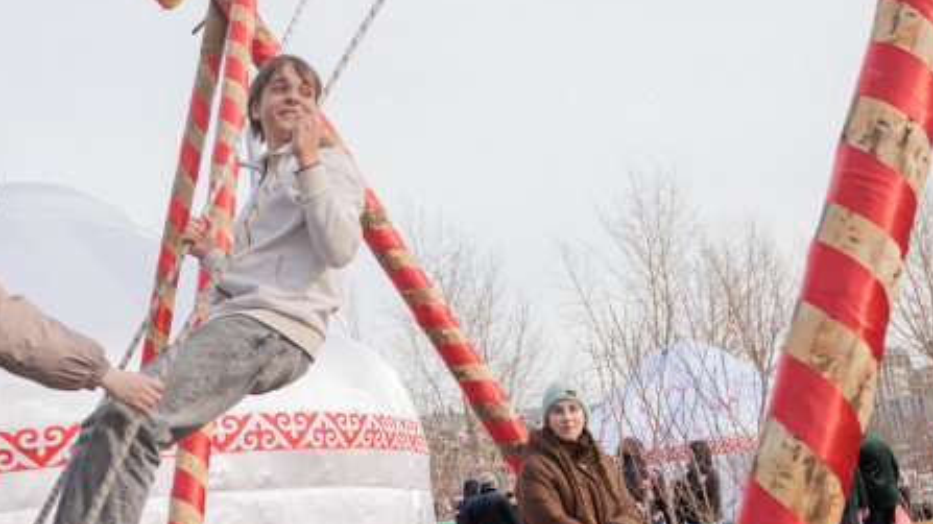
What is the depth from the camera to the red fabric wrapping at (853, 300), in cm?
164.6
